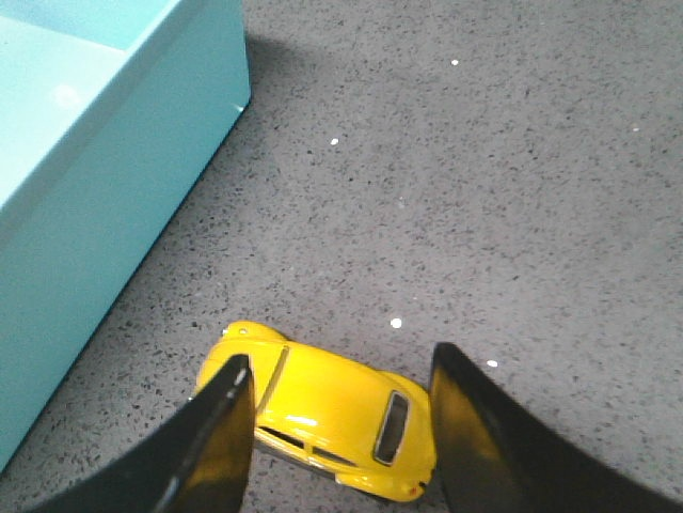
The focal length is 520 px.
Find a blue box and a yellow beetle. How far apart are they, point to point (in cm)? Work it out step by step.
Blue box: at (124, 91), depth ≈ 20.7 cm
Yellow beetle: at (352, 421), depth ≈ 19.1 cm
Difference in the image plane ≈ 15.3 cm
Depth difference = 20.7 - 19.1 = 1.6 cm
Distance = √(difference in the image plane² + depth difference²) = √(15.3² + 1.6²) = 15.4 cm
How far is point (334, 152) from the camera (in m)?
0.302
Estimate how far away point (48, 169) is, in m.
0.184
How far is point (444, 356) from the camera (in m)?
0.107
